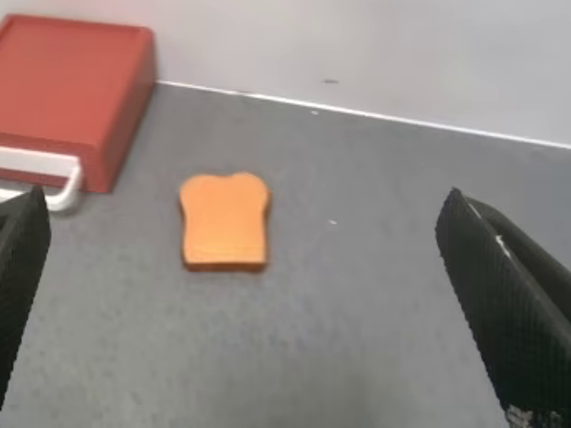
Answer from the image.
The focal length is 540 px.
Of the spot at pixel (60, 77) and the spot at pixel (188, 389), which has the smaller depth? the spot at pixel (188, 389)
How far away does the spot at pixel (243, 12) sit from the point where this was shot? 62.4 centimetres
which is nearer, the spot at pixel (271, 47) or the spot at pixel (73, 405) the spot at pixel (73, 405)
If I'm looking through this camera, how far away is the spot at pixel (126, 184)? 59.2 centimetres
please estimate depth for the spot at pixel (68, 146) 51.9 centimetres
